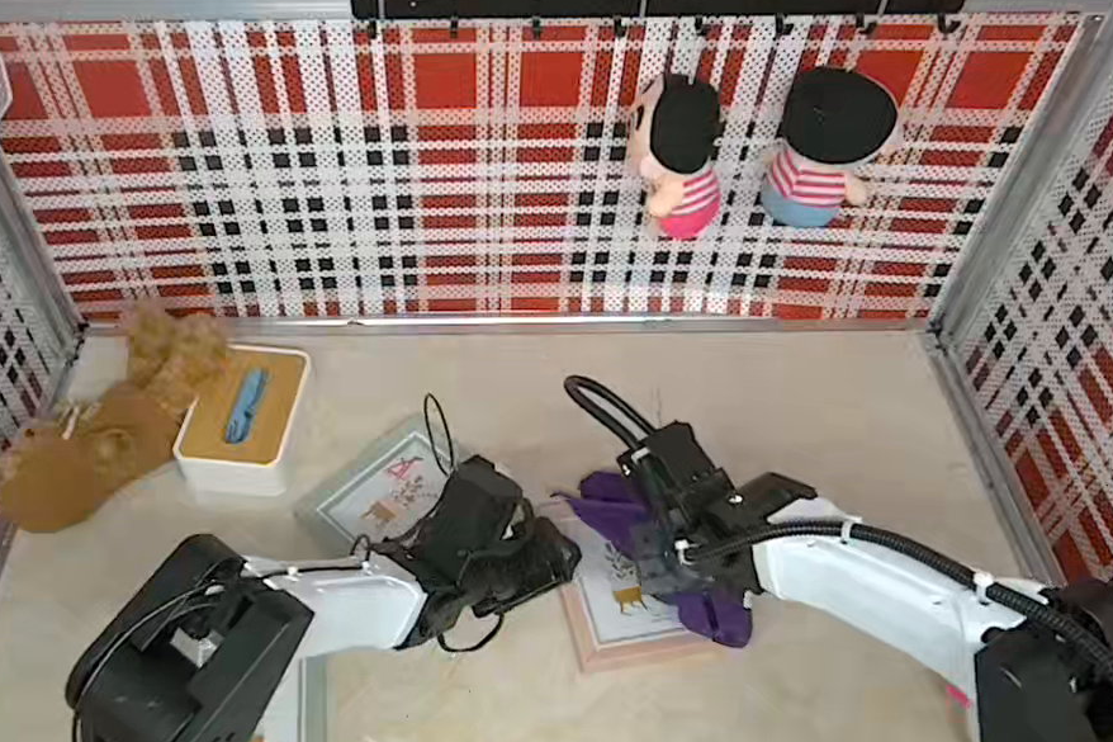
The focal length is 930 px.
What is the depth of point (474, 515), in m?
0.759
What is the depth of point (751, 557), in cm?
64.0
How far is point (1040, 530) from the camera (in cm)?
108.7
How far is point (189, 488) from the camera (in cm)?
107.1
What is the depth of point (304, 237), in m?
1.188
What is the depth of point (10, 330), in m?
1.146
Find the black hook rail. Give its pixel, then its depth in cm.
(862, 0), 90.1 cm
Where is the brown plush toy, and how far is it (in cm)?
(64, 464), 99.0 cm
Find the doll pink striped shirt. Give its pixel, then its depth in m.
(676, 123), 0.959 m
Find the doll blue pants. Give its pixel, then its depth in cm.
(833, 118), 94.2 cm
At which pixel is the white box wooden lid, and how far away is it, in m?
(203, 457), 1.053 m
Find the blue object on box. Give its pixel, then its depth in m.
(255, 381), 1.125 m
